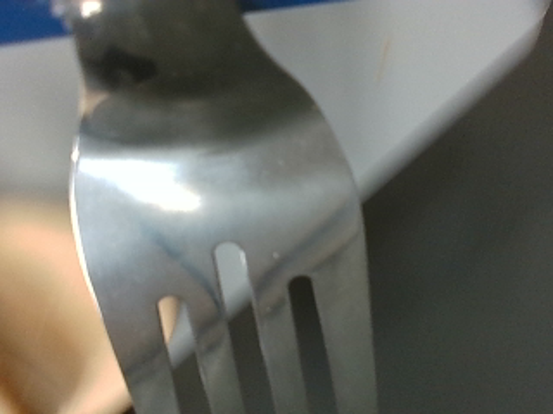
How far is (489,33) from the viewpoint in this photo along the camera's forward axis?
211 mm

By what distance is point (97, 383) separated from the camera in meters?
0.232

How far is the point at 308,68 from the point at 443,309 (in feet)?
0.762

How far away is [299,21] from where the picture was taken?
0.189m

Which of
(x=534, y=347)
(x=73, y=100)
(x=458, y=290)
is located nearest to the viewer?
(x=73, y=100)

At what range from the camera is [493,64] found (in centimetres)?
21.9

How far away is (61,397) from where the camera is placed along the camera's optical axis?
0.223 metres

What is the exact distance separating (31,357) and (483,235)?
11.59 inches

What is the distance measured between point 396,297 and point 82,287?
0.824 feet

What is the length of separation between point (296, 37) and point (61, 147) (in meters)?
0.094

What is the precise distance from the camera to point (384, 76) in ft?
0.687

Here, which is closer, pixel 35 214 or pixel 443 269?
pixel 35 214

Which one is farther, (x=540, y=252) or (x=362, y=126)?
(x=540, y=252)

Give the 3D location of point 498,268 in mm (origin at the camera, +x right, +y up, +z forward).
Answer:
(144, -43, 359)

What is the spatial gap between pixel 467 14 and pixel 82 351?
205 millimetres

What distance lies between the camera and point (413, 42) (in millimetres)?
205

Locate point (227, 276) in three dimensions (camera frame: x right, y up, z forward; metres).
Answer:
(-0.027, -0.033, 0.244)

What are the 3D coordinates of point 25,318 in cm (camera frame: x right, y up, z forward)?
(-10.0, -4.4, 20.5)

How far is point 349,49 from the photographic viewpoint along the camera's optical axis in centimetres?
20.0

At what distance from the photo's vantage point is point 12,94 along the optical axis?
0.179 meters

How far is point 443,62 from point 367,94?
0.033m

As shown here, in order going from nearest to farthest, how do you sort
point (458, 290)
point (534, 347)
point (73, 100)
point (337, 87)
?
point (73, 100) < point (337, 87) < point (534, 347) < point (458, 290)

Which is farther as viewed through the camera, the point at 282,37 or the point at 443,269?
the point at 443,269
